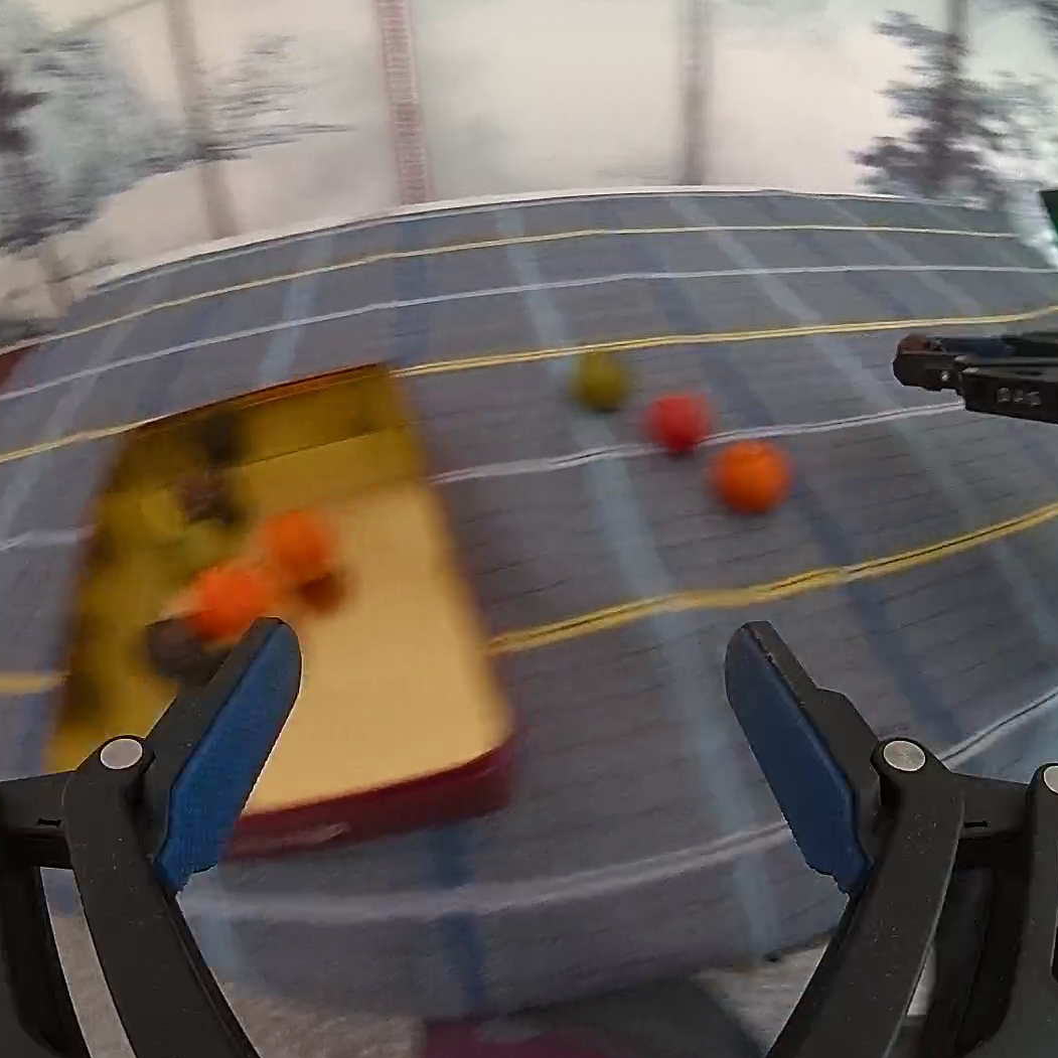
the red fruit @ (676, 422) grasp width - 3.8 cm
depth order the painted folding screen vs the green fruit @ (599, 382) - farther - the painted folding screen
